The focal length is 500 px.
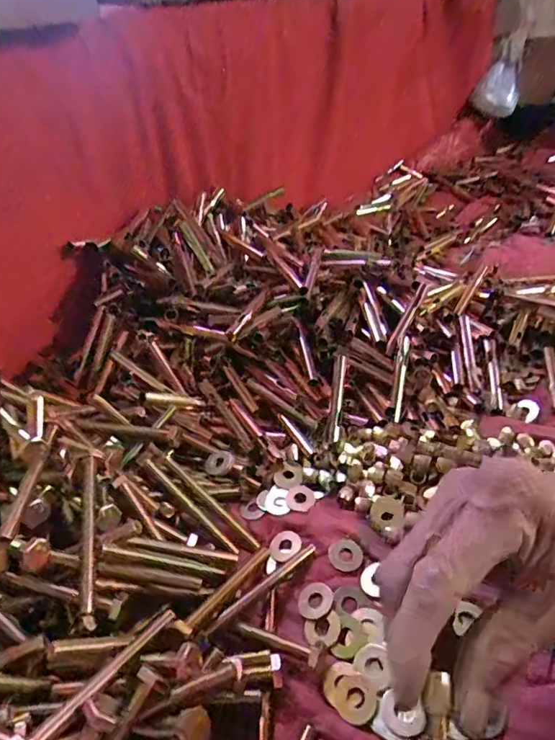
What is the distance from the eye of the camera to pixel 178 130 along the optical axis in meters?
0.57

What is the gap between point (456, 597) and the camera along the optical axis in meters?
0.19

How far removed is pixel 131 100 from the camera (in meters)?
0.51

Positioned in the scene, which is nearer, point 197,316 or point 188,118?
point 197,316

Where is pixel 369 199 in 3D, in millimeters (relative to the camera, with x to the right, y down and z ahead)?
(160, -296, 865)

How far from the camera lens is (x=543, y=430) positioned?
0.41 metres

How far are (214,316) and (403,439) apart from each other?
20.9 centimetres

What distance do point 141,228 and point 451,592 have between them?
0.46 metres

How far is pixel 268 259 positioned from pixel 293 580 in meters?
0.31

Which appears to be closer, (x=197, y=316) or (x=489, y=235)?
(x=197, y=316)

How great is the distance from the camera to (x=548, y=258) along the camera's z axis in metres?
0.64

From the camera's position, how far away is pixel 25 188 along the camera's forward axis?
0.48 m

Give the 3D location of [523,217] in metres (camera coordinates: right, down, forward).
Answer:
(0.362, -0.224, 0.732)

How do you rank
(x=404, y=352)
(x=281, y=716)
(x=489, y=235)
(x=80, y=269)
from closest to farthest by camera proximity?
(x=281, y=716) → (x=404, y=352) → (x=80, y=269) → (x=489, y=235)

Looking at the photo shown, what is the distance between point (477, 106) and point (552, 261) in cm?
50.0

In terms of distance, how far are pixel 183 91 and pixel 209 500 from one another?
441 mm

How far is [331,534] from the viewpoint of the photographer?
1.210 ft

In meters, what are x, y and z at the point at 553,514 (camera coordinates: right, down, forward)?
(0.112, 0.058, 0.201)

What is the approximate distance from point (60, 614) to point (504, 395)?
1.299 feet

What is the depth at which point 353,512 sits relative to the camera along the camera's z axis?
38.0 centimetres

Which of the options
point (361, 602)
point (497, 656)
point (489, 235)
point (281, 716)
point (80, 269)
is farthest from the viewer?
point (489, 235)

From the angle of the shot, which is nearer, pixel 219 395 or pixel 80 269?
pixel 219 395

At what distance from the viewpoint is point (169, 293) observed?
484 mm
